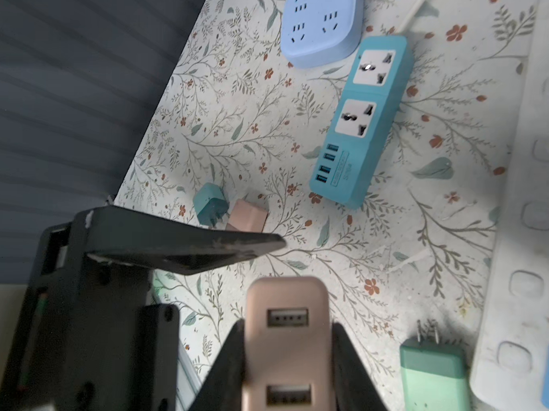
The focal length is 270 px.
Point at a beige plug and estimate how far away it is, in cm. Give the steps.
Position in the image: (289, 397)
Endpoints: (245, 353), (331, 353)
Size in pixels = 331 - 245 = 86 px
Actual size ≈ 2.4 cm
Depth = focal length × actual size / size in pixels = 270 × 2.4 / 86 = 7.5 cm
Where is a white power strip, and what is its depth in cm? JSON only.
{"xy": [534, 257], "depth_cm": 16.8}
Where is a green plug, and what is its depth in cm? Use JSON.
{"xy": [435, 385], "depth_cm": 18.6}
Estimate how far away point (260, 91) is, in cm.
40.0
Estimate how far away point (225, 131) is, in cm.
42.7
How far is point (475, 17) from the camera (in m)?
0.246
